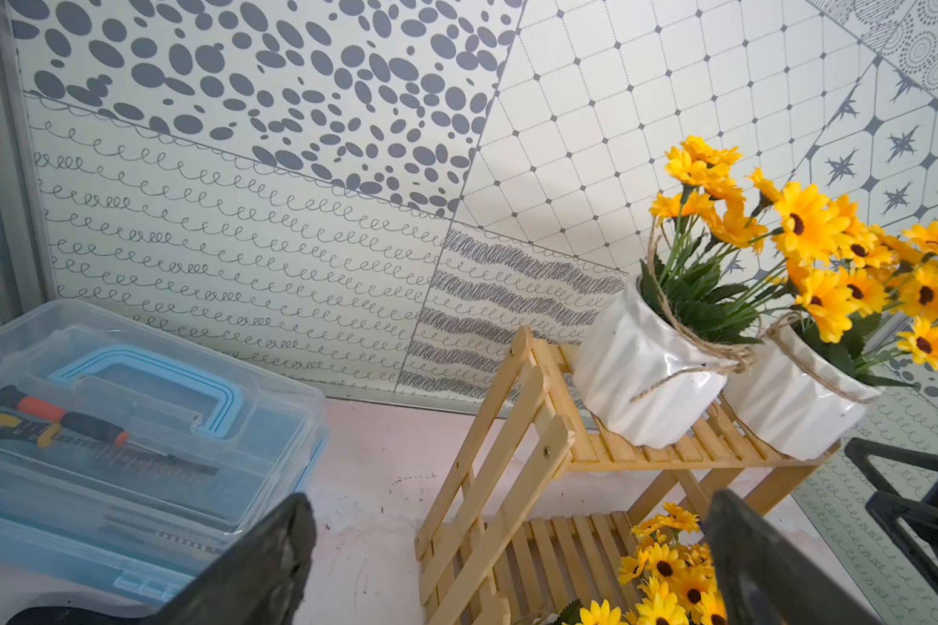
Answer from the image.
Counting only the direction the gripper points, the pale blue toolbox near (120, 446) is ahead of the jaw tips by 17.1 centimeters.
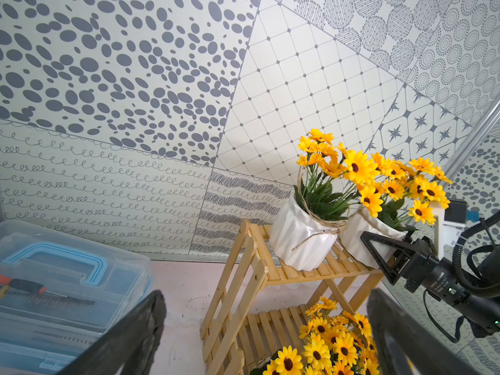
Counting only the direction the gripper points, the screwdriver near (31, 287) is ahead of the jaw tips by 16.0 centimeters.
